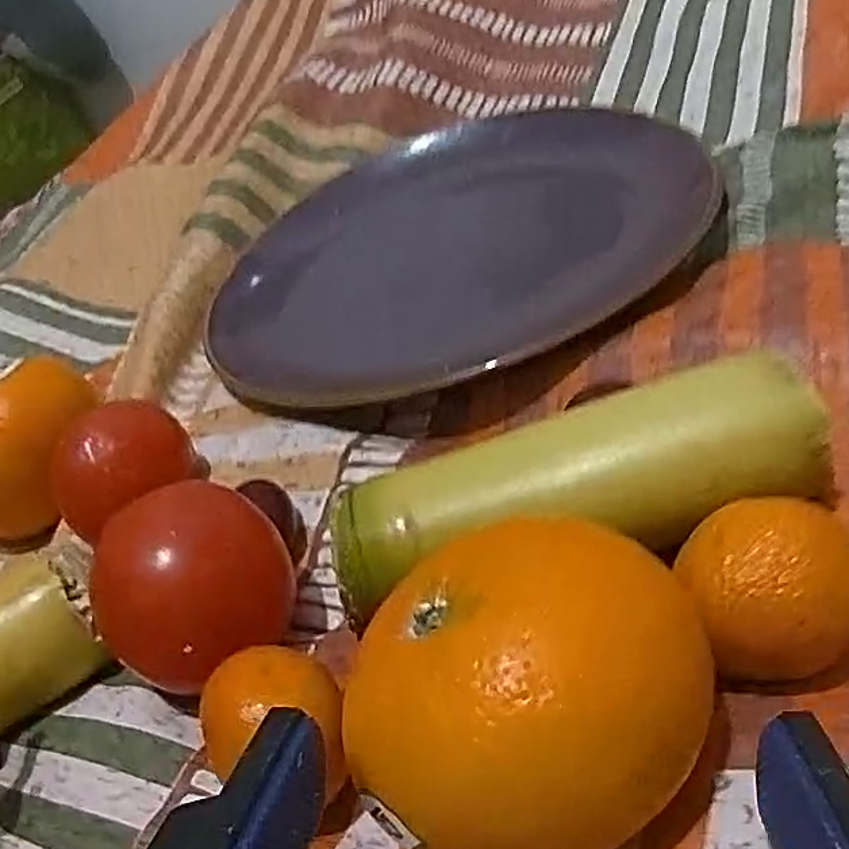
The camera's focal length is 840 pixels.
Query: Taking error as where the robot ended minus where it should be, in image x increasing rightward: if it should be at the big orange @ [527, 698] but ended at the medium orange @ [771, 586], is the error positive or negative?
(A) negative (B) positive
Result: B
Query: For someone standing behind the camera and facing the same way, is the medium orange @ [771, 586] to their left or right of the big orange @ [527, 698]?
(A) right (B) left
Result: A
